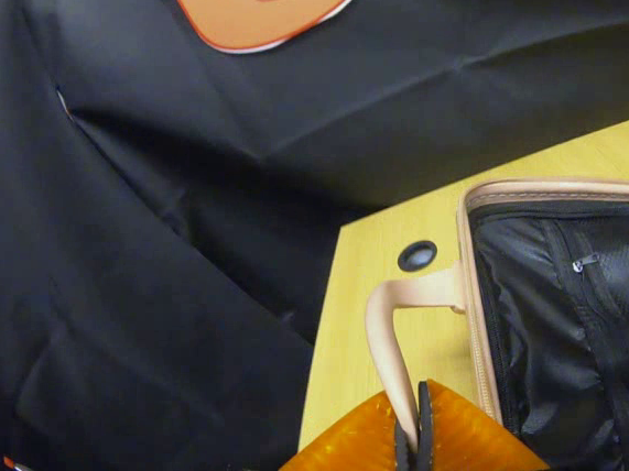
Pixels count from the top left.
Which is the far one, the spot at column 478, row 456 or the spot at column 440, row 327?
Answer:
the spot at column 440, row 327
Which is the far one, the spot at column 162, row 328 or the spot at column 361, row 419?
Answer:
the spot at column 162, row 328
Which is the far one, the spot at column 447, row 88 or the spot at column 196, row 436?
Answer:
the spot at column 196, row 436
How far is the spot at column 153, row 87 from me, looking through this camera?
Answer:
~46.0cm
